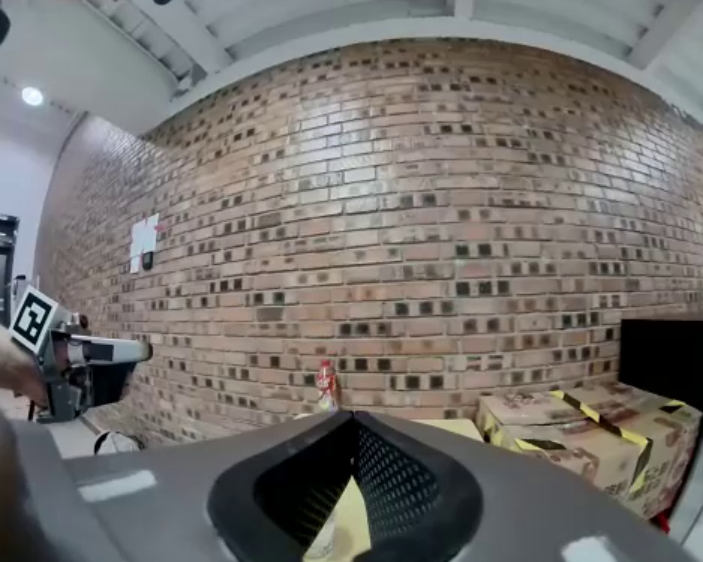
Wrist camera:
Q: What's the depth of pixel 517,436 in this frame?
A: 34.7 cm.
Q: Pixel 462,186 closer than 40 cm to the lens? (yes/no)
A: No.
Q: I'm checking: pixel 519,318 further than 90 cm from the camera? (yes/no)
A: No.
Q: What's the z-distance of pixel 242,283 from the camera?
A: 82.8 cm.
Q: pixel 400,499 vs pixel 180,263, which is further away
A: Pixel 180,263.
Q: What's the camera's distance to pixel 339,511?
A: 28.0 cm.
